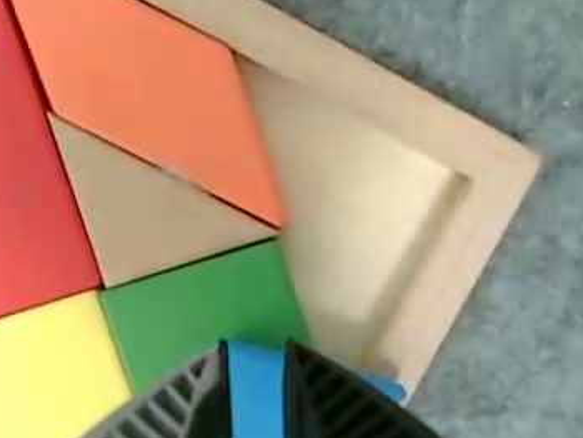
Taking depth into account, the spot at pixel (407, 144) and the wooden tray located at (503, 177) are 1.9 cm apart.
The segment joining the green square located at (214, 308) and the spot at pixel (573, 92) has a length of 7.9 cm.
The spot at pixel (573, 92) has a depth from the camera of 14.1 cm.
